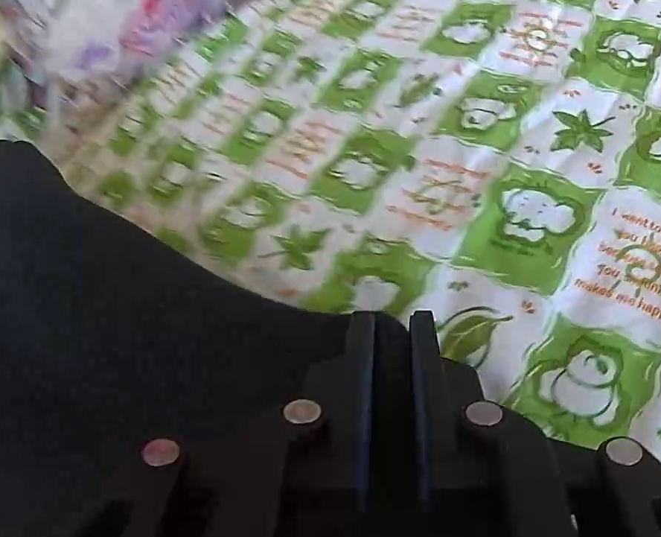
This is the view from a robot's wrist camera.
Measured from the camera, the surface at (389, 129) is 19.6 centimetres away.
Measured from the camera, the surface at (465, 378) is 10.2 centimetres away.
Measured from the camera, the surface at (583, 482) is 6.7 centimetres away.
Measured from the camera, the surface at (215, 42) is 30.6 centimetres away.
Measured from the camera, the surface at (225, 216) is 21.8 centimetres away.
